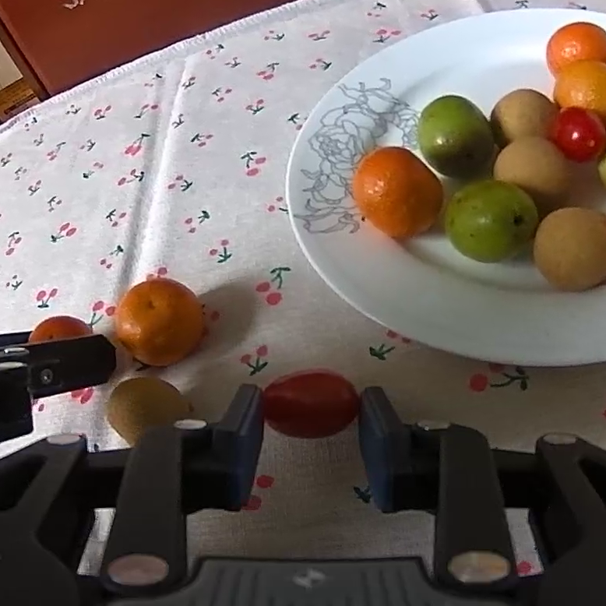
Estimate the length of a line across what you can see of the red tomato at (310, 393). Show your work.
Actual size ≈ 1.8 cm
Opposite edges: (310, 369), (310, 438)
Size in the image = 438 - 369 = 69 px
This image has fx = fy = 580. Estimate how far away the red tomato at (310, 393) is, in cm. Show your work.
Depth = focal length × actual size / size in the image = 580 × 1.8 / 69 = 15.1 cm
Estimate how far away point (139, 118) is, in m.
0.342
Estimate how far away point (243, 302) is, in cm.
22.3
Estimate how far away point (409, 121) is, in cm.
25.4
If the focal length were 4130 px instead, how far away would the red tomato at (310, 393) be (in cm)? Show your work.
Depth = focal length × actual size / size in the image = 4130 × 1.8 / 69 = 107.7 cm
